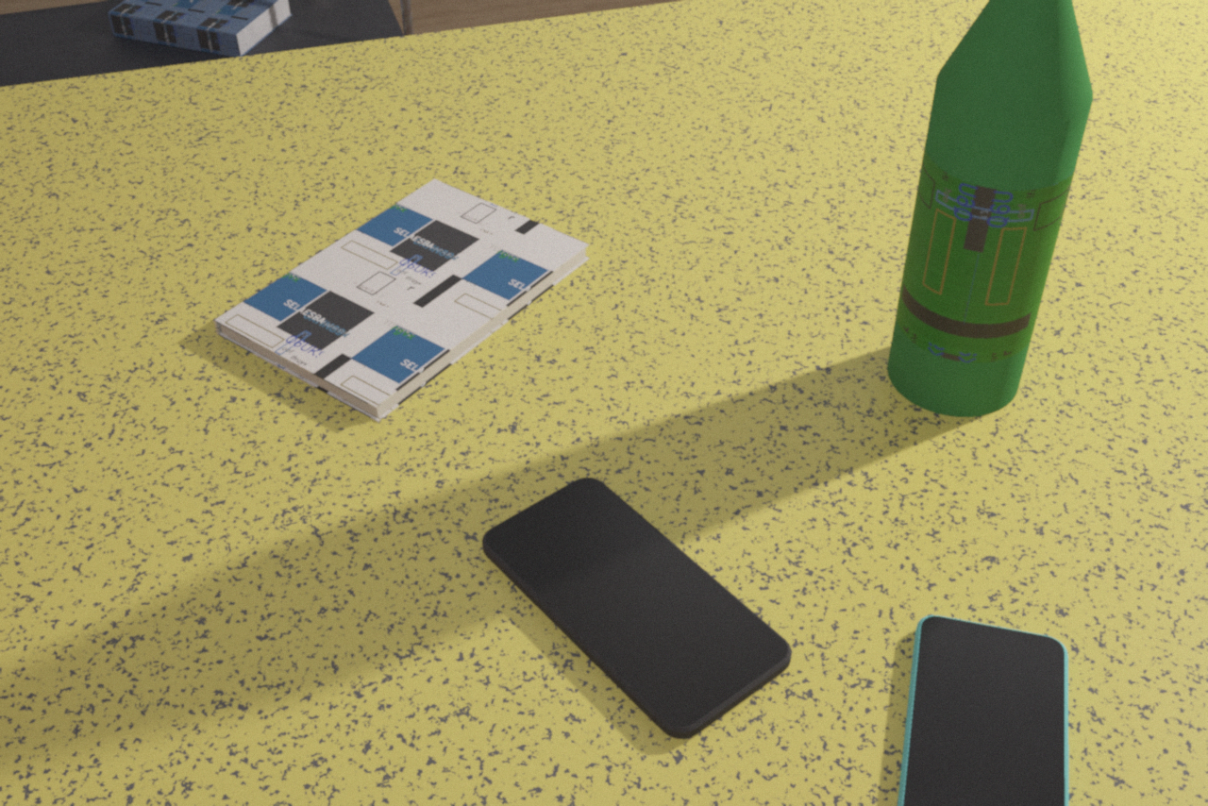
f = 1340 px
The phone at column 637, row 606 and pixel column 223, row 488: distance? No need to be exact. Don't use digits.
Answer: twenty-four centimetres
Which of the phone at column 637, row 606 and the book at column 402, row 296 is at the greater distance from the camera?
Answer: the book
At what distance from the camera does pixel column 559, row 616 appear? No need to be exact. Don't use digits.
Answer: sixty-four centimetres
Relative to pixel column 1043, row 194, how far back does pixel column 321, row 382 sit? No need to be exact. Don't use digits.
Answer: eleven centimetres
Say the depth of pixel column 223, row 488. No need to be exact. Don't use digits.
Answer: seventy-two centimetres
